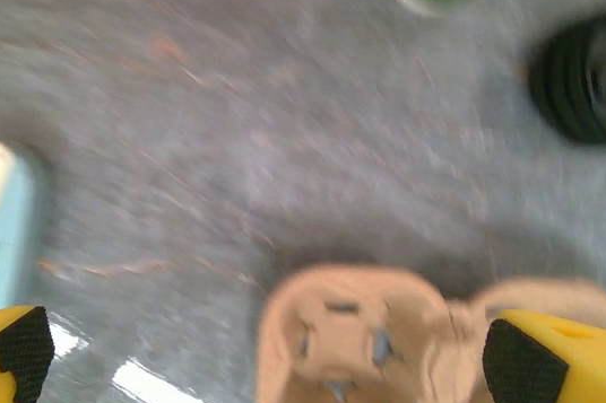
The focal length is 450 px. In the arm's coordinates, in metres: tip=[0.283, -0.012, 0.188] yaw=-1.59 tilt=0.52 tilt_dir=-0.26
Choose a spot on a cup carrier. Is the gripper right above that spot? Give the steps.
Cup carrier: pixel (353, 340)
Where the gripper would land: (230, 239)
Offset right in the picture ≈ 0.075 m
Offset up in the picture ≈ -0.064 m
Picture right, in the arm's axes = (cos(yaw), sin(yaw)) = (cos(-1.59), sin(-1.59)) = (-0.019, -1.000)
Picture up, in the arm's axes = (-sin(yaw), cos(yaw)) = (1.000, -0.019)
Move = offset right × picture right + offset up × picture up = 0.075 × (-0.019, -1.000) + (-0.064) × (1.000, -0.019) = (-0.065, -0.074) m
New position = tip + move = (0.283, -0.012) + (-0.065, -0.074) = (0.218, -0.086) m
Distance to move = √((-0.065)² + (-0.074)²) = 0.098 m
Lined up (within 0.02 m)? 0.098 ≥ 0.02, so no
